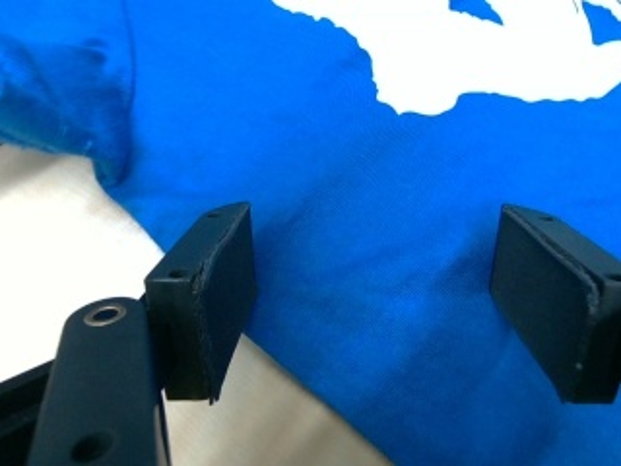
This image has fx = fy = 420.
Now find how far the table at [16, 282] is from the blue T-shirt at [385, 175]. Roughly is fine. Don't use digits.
Four inches
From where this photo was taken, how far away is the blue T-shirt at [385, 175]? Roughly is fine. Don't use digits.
Four inches
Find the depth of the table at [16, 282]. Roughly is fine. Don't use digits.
Four inches
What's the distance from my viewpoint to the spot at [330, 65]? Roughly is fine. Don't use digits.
Five inches
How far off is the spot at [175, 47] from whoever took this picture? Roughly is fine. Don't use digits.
Five inches
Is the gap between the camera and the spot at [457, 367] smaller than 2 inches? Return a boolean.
False
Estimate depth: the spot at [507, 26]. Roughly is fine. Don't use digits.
Five inches
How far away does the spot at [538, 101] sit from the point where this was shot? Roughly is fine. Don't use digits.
Five inches
